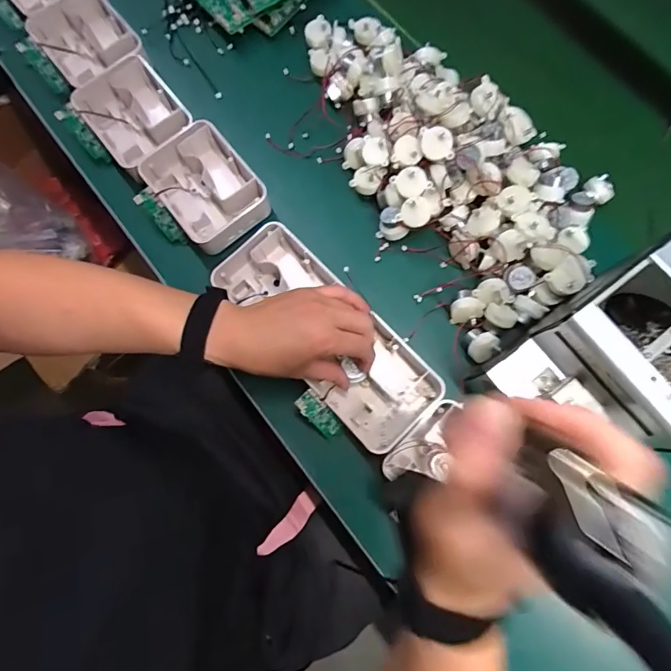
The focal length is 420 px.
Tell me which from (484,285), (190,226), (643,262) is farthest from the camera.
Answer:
(190,226)

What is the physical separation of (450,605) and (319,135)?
0.494 meters

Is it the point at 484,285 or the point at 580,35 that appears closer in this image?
the point at 484,285

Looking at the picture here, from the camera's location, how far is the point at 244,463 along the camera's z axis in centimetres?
53.3

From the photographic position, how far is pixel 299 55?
1.732 feet

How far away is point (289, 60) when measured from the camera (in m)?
0.526

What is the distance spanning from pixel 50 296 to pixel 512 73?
729 millimetres

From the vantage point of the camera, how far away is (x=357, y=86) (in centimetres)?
50.4

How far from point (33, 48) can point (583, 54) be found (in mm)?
766

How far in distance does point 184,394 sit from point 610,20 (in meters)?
0.819

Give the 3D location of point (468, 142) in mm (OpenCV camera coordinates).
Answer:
(143, -207, 455)

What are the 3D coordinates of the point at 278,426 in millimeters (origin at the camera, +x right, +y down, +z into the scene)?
(-61, 98, 453)

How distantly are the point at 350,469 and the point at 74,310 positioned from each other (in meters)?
0.298

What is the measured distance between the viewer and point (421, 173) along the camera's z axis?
0.451 m

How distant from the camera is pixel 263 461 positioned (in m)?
0.545

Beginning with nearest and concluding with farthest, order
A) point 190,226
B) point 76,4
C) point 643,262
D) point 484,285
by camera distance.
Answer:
point 643,262 < point 484,285 < point 190,226 < point 76,4

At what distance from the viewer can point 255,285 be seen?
0.473 m

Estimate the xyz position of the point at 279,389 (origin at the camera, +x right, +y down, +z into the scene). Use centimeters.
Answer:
(-5.9, 5.7, 44.9)

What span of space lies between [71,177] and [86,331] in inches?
31.64

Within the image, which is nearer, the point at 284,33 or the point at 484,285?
the point at 484,285

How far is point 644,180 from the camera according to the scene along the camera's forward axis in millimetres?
557

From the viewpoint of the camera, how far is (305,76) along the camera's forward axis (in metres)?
0.530

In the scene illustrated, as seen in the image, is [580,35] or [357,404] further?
[580,35]
